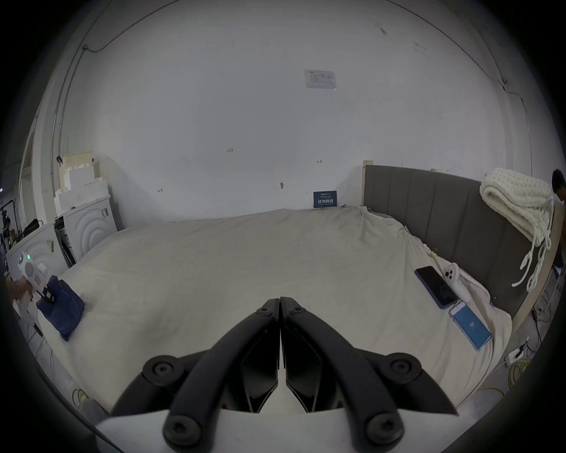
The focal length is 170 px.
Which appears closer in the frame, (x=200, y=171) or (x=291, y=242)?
(x=291, y=242)

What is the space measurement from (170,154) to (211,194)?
477mm

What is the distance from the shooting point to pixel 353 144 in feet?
3.44

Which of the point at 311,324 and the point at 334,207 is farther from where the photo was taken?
the point at 334,207

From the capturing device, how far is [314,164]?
1100mm

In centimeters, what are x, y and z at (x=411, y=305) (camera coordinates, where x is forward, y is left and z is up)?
(30.7, -32.0, -19.5)

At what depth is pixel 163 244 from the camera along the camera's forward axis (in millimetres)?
725

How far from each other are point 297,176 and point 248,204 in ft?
1.30

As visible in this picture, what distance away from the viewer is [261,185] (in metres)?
1.14

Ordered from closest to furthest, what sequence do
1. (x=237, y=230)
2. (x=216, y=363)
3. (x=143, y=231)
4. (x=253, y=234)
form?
(x=216, y=363)
(x=253, y=234)
(x=237, y=230)
(x=143, y=231)

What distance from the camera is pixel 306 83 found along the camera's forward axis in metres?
0.88

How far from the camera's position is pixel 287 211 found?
1.13 meters

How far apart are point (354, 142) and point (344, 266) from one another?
3.204 feet

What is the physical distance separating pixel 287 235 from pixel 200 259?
383 millimetres

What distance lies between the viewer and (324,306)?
36.4 cm

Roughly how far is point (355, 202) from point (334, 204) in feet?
0.59

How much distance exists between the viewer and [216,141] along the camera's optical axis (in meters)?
1.01

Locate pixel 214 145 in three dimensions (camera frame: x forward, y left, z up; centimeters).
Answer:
(102.0, 47.9, 56.6)

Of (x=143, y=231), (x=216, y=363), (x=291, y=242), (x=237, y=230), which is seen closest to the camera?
(x=216, y=363)

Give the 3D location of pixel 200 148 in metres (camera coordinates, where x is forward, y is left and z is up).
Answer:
(1.017, 0.590, 0.561)

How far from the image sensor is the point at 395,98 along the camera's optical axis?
0.90 m

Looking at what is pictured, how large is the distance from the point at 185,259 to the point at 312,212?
0.77 metres

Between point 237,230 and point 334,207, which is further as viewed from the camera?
point 334,207
